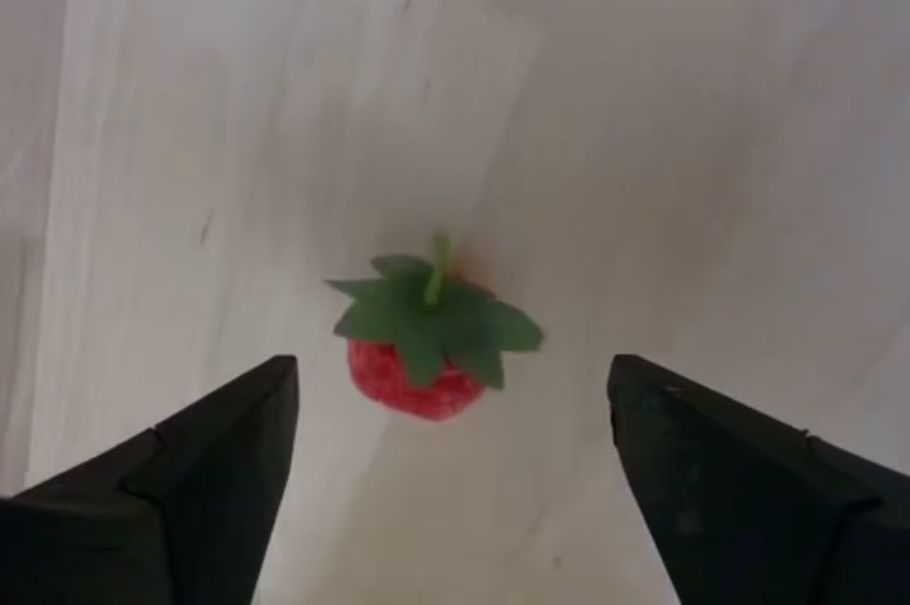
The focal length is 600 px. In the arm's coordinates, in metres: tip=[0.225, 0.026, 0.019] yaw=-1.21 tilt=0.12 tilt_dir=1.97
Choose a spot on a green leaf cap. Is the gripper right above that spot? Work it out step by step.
Green leaf cap: at (421, 369)
Spot straight below the gripper: (441, 353)
Error right in the picture ≈ -0.003 m
Error up in the picture ≈ -0.003 m
Picture right, in the arm's axes = (cos(yaw), sin(yaw)) = (cos(-1.21), sin(-1.21)) = (0.353, -0.936)
Picture up, in the arm's axes = (-sin(yaw), cos(yaw)) = (0.936, 0.353)
Move = error right × picture right + error up × picture up = -0.003 × (0.353, -0.936) + (-0.003) × (0.936, 0.353) = (-0.004, 0.002) m
Goal = tip + move = (0.225, 0.026) + (-0.004, 0.002) = (0.221, 0.028) m
Distance to move = √((-0.004)² + 0.002²) = 0.004 m
Lined up (within 0.02 m)? 0.004 < 0.02, so yes
